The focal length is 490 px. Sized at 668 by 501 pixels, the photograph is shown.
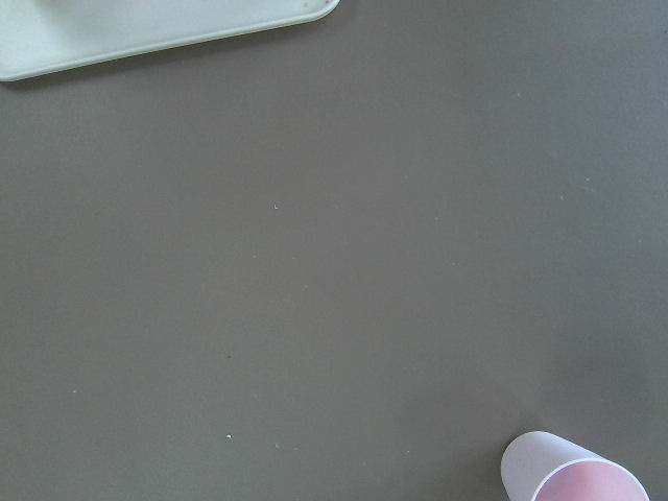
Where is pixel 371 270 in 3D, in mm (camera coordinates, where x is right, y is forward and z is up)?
(28, 377, -14)

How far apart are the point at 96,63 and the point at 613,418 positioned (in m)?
0.488

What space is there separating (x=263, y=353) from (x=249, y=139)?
168mm

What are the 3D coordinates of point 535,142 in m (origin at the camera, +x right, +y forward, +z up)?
(0.157, 0.379, 0.087)

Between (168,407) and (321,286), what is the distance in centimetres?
15.1

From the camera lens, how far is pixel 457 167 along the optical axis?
37.9cm

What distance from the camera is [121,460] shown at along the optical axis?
1.231 ft

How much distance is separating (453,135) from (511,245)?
0.097 metres

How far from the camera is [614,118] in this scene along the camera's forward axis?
1.242 feet

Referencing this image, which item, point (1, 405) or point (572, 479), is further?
point (1, 405)

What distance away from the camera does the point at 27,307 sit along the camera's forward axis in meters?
0.379

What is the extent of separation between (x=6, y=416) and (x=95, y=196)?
185mm

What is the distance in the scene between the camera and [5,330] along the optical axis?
37.9 centimetres

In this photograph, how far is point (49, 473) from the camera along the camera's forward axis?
37.5 cm

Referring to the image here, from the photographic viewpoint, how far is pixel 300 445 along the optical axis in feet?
1.227

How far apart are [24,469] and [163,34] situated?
35.6 centimetres

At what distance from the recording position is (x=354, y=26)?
0.383 m

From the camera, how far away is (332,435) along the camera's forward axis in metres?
0.374

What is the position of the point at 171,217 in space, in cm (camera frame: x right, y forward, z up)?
(-12.7, 38.0, 2.8)
